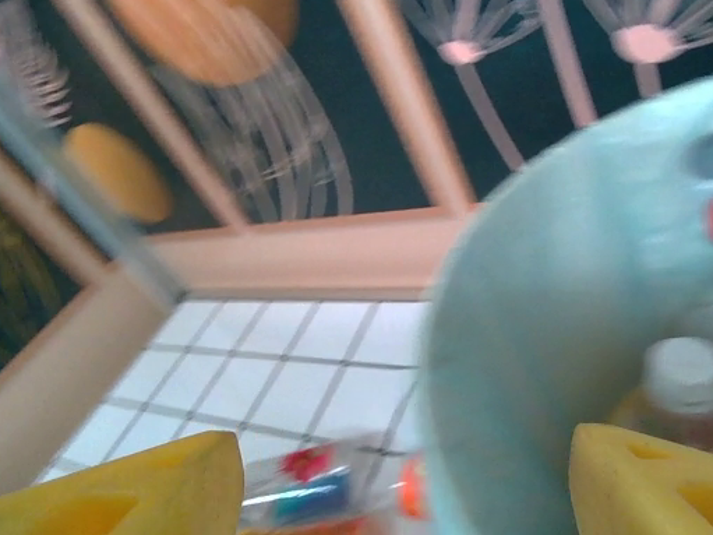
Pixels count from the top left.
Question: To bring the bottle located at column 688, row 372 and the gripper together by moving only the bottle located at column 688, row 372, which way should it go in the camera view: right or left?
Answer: left

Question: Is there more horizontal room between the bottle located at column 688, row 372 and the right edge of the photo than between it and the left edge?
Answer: no

